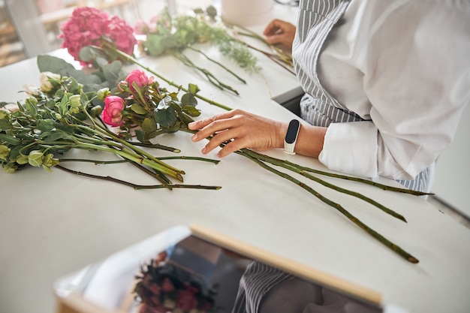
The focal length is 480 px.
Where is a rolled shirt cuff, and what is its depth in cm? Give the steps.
Location: (351, 148)
Endpoints: (325, 136), (376, 161)
Size in the image = sqrt((376 - 325)**2 + (161 - 136)**2) = 57 px
Actual size ~ 9.7 cm
Distance from the camera = focal length * actual size / size in the image = 480 * 9.7 / 57 = 81.7 cm
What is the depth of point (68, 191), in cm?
81.4
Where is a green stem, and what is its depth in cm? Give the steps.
Location: (341, 177)
Endpoints: (250, 151), (432, 194)
Size in the image = sqrt((432 - 250)**2 + (194 - 151)**2) = 187 px
Actual size ~ 32.8 cm
Distance from the camera = focal length * actual size / size in the image = 480 * 32.8 / 187 = 84.2 cm
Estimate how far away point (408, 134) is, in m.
0.767
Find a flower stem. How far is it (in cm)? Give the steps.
Location: (338, 209)
Endpoints: (239, 150), (417, 261)
Size in the image = sqrt((417 - 239)**2 + (261 - 150)**2) = 210 px
Actual size ~ 31.6 cm
Distance from the camera = focal length * actual size / size in the image = 480 * 31.6 / 210 = 72.2 cm
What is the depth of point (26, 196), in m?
0.810
